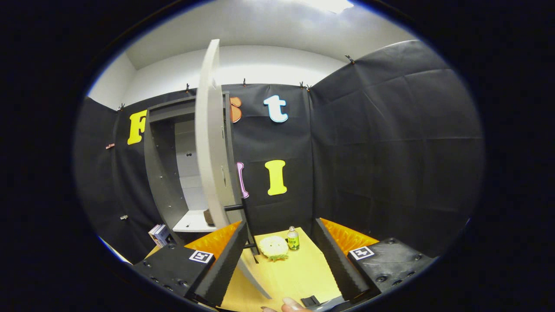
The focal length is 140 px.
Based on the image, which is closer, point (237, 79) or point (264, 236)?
point (264, 236)

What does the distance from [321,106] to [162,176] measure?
1.136 m

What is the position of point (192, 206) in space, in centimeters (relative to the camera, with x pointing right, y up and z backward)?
(-51.4, -29.7, -67.7)

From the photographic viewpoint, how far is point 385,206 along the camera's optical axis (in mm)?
567

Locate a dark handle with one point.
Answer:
[250, 245]

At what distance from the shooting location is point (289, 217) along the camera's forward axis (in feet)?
3.604

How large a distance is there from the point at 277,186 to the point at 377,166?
2.342ft

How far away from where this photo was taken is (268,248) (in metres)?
0.592

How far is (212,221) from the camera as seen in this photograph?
50.1 centimetres

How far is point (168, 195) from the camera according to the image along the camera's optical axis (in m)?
0.485

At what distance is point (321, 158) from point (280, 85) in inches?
31.05

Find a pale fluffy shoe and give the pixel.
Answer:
[274,248]

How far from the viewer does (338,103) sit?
0.816 metres

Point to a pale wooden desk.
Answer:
(299, 277)

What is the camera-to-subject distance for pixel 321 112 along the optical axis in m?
1.002

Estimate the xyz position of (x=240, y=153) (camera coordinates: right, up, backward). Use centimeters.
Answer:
(-28.4, 6.6, -97.9)

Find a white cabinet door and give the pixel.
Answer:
(211, 147)

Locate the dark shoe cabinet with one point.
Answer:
[162, 173]

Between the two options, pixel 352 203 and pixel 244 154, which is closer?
pixel 352 203

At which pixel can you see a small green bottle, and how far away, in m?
(293, 238), 0.607 m

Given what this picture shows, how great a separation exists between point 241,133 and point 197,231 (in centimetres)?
77.8

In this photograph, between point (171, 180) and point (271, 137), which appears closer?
point (171, 180)

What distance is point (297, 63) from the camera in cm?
109.1
